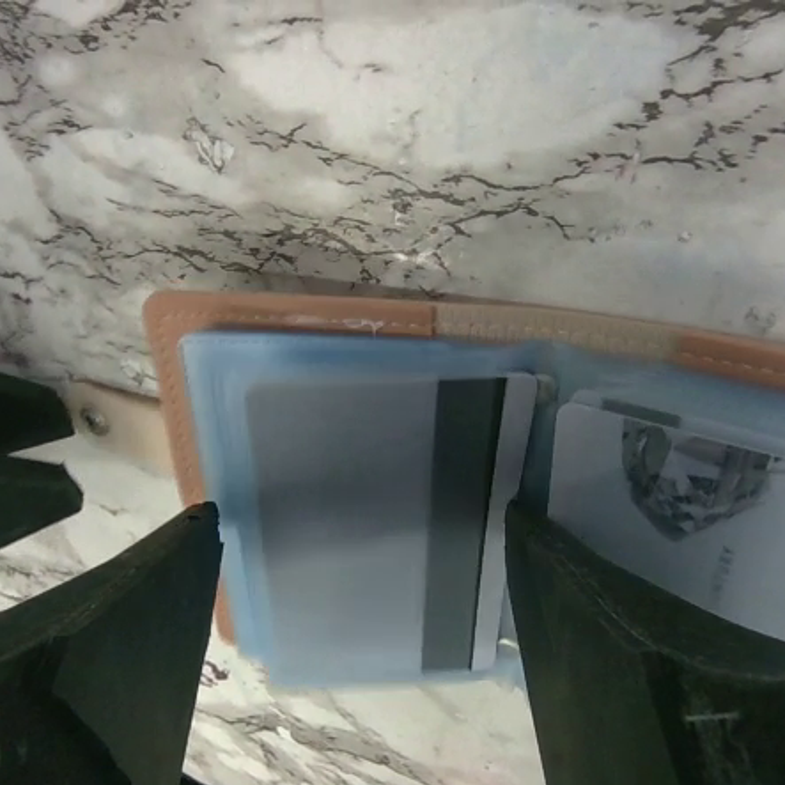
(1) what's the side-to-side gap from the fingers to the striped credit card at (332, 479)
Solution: The lateral shift required before the jaws line up with the striped credit card at (332, 479) is 0.006 meters to the left.
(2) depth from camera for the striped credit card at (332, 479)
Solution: Measured from the camera, the striped credit card at (332, 479) is 0.144 meters away.
